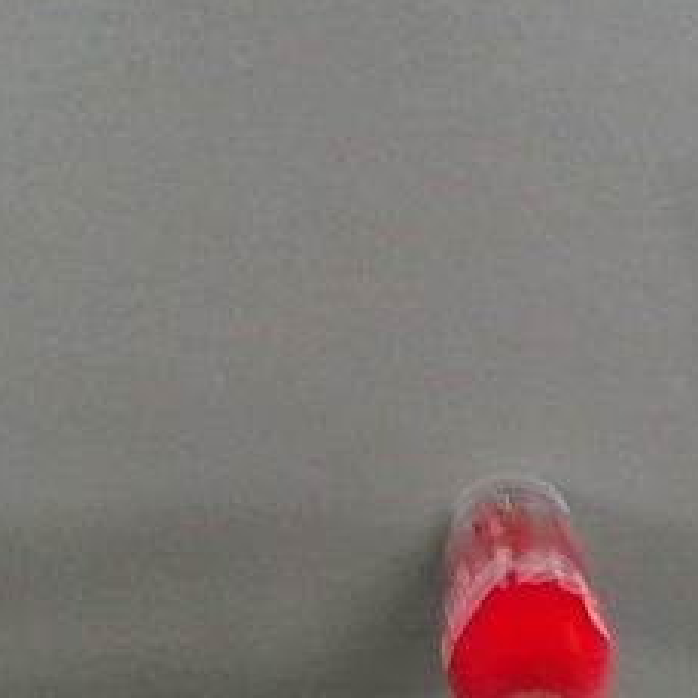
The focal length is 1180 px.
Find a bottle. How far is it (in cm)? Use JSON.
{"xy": [528, 650], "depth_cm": 32.4}
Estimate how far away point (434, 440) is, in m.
0.451
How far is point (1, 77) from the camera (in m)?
0.417
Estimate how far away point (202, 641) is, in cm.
46.9
